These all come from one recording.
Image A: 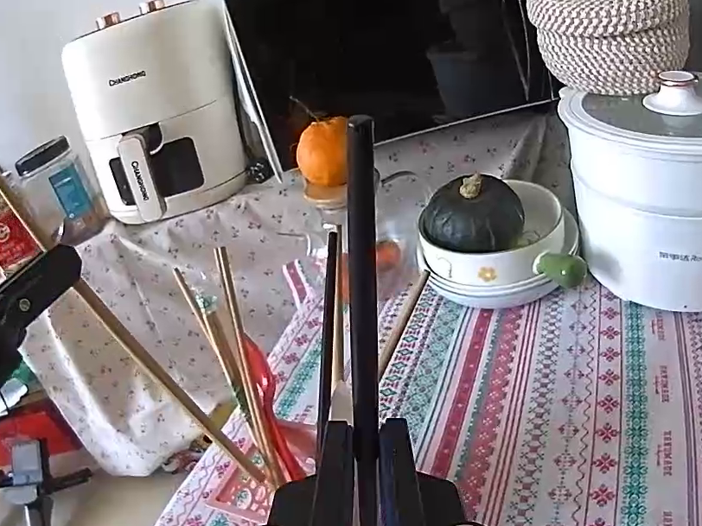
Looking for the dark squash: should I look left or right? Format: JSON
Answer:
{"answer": "right"}
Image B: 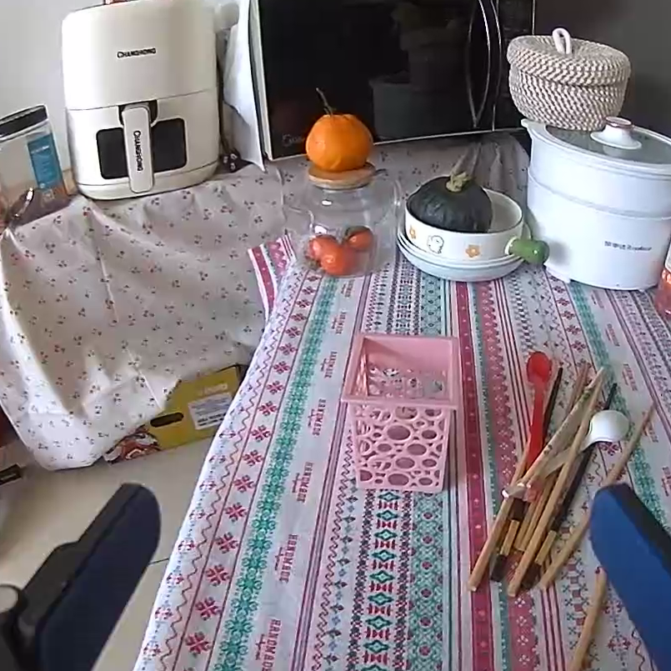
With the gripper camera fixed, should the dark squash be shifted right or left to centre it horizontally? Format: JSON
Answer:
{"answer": "left"}
